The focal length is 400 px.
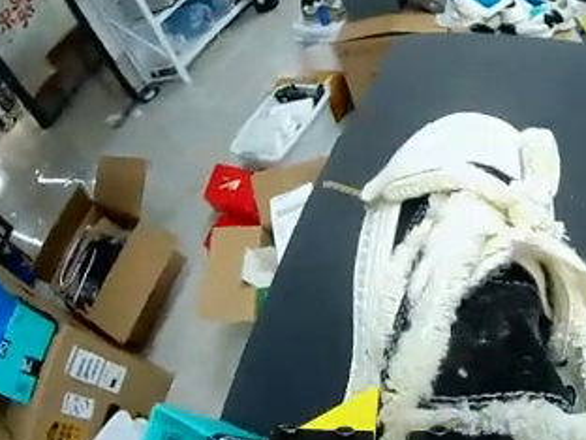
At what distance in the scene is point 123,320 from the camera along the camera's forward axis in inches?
52.62

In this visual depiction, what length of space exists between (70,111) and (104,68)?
0.683 m

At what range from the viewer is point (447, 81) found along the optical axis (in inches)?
25.59

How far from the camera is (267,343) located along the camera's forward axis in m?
0.505

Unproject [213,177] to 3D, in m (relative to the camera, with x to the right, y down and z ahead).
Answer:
(-0.342, -0.178, 1.657)

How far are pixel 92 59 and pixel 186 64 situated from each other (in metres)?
1.432

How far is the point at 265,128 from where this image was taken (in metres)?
1.605

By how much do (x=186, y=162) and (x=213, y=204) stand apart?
0.712 meters

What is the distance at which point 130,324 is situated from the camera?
132.7 cm

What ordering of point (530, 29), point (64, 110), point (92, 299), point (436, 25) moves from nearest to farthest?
point (530, 29) < point (436, 25) < point (92, 299) < point (64, 110)

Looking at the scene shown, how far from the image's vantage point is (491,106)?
575 millimetres

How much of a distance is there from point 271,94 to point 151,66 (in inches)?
70.37

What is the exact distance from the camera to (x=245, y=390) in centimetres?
48.1

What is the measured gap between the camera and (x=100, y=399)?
1167 millimetres

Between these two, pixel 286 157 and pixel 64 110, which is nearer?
pixel 286 157

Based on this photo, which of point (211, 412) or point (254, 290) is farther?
point (211, 412)

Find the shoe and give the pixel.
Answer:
[494,294]

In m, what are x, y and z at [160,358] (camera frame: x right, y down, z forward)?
(-0.586, 0.558, 1.552)
